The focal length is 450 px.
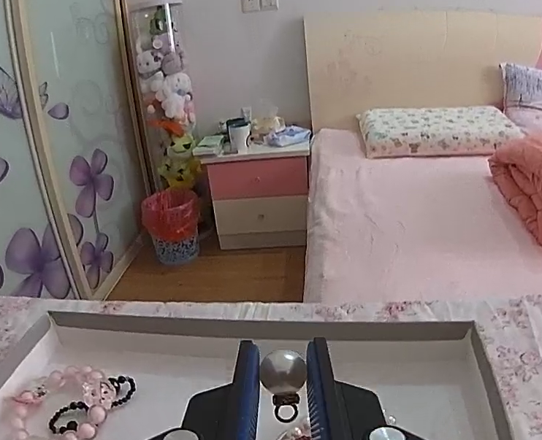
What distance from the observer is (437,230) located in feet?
3.71

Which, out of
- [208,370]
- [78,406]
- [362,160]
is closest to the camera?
[78,406]

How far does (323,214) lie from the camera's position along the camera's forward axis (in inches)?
51.26

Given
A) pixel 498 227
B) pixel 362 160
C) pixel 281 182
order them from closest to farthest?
pixel 498 227, pixel 362 160, pixel 281 182

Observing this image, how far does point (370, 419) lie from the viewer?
0.09m

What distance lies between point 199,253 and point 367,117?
0.98 m

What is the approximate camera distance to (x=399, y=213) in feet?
4.09

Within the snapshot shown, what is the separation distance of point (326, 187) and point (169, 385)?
123.4 cm

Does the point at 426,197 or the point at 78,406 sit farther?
the point at 426,197

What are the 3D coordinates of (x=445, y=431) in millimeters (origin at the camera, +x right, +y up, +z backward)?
(102, -123, -229)

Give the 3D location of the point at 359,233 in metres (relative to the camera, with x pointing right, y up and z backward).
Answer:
(0.229, -0.035, -1.163)

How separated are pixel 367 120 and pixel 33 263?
1.42 m

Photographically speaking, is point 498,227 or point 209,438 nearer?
point 209,438

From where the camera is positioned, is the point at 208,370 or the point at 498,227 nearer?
the point at 208,370

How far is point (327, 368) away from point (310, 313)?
0.864ft

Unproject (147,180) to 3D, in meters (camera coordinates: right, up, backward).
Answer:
(-0.659, 0.213, -2.339)

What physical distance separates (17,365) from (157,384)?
113 millimetres

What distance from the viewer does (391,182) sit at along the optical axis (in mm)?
1470

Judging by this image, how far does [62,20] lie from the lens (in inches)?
60.28

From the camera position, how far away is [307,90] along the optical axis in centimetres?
212.0

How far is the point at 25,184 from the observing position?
54.14 inches

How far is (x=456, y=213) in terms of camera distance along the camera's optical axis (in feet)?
3.96

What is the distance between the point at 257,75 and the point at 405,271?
1.45 metres
